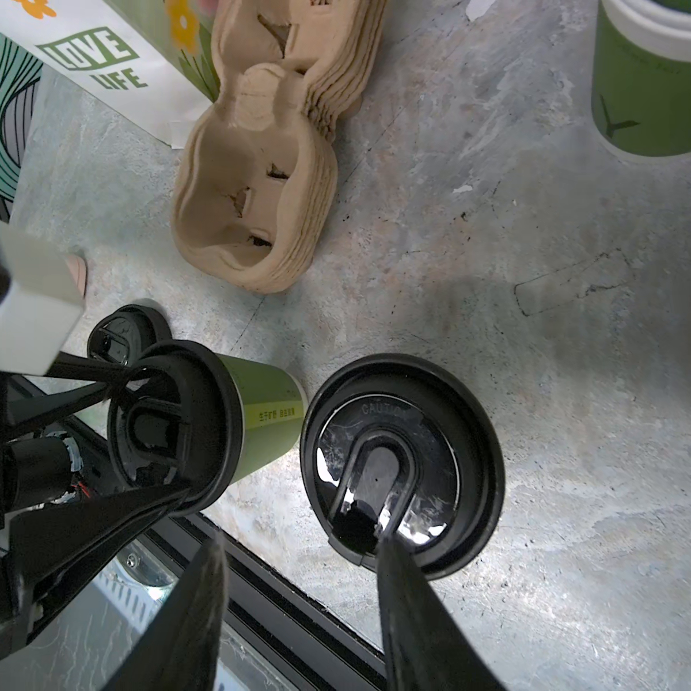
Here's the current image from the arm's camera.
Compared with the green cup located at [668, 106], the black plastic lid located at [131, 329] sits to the left in the photo.
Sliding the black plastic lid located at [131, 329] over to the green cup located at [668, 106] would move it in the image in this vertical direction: up.
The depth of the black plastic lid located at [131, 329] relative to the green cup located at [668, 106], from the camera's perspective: farther.
